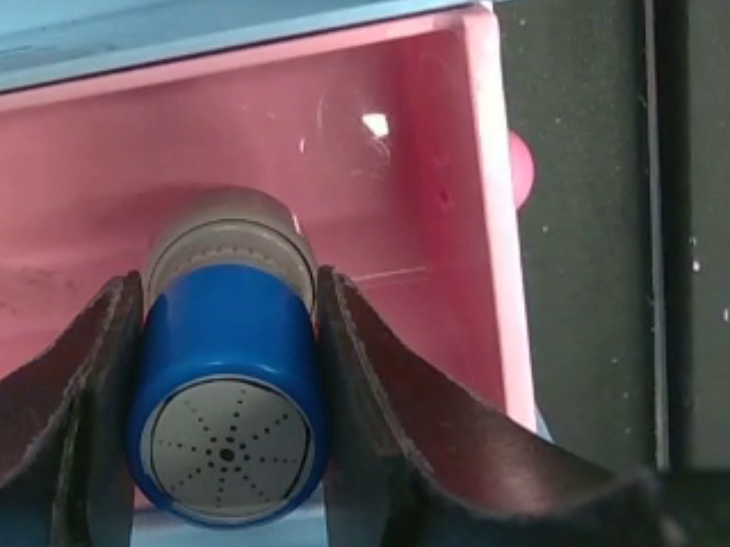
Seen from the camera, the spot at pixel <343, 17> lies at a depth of 4.7 in.
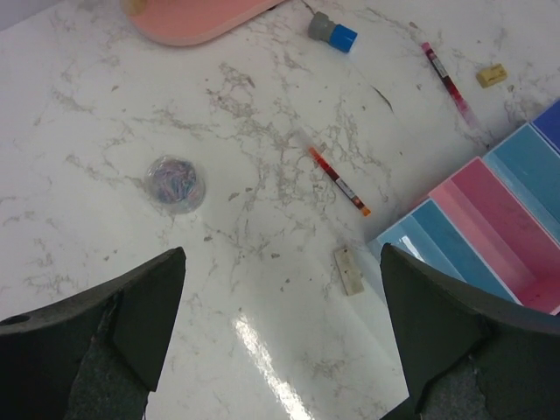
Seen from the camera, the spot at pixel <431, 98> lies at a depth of 18.4 in.
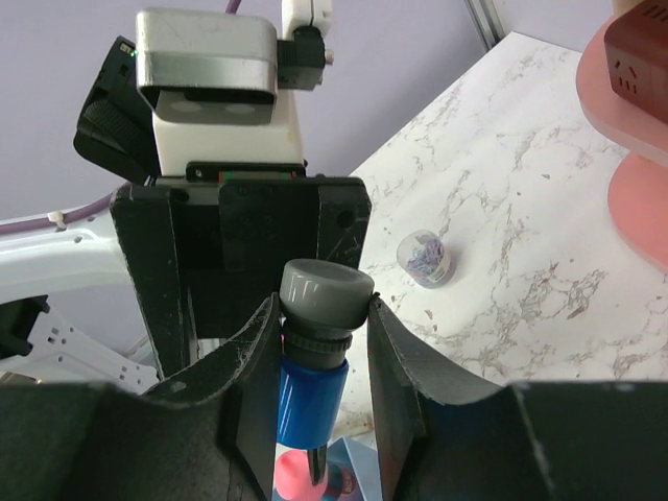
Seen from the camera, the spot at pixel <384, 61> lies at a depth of 28.0 in.
